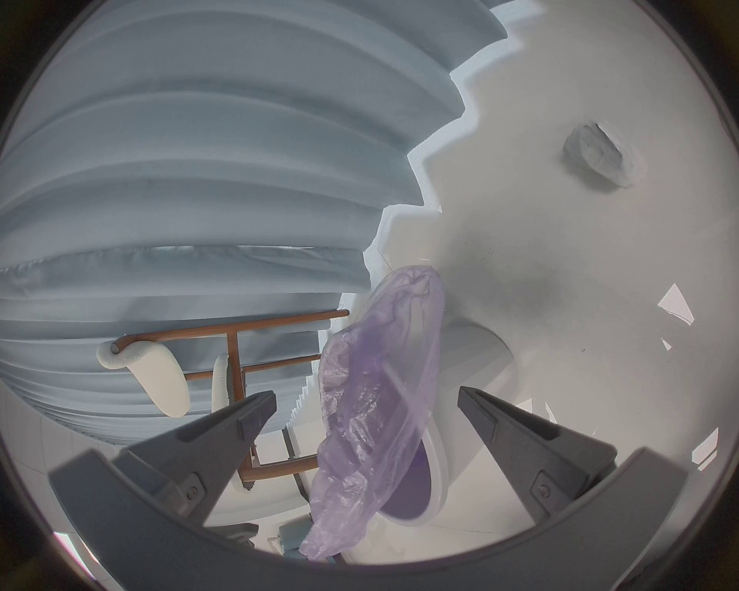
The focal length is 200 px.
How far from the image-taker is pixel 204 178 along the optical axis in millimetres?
252

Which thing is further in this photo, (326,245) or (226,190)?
(326,245)

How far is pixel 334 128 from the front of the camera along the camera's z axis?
261 mm

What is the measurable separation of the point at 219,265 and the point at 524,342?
0.531 meters

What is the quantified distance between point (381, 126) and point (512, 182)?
24.5 cm

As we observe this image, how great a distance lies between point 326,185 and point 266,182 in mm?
110

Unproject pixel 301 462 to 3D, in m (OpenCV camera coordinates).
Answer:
(-0.146, 0.360, 0.343)

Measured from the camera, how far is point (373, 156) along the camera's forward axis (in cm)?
29.4

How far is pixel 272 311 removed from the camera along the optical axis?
0.526 meters

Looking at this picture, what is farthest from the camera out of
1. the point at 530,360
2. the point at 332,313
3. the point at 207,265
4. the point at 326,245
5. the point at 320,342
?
the point at 320,342

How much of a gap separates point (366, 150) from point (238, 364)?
2.001ft

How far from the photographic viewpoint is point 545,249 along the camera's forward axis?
0.216 m

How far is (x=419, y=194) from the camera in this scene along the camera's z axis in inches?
13.58

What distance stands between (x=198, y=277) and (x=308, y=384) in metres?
0.980

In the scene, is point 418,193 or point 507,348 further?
point 418,193

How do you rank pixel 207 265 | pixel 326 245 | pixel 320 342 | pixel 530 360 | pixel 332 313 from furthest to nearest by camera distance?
pixel 320 342, pixel 332 313, pixel 326 245, pixel 207 265, pixel 530 360

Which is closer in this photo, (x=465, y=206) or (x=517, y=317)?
(x=517, y=317)

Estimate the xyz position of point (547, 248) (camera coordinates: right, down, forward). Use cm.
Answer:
(24.8, -6.6, 21.4)

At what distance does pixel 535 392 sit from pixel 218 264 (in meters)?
0.578

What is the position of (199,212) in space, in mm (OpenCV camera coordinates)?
(-294, -146, 265)

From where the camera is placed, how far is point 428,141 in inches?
13.07

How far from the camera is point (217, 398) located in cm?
34.0

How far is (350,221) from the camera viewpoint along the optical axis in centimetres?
42.8
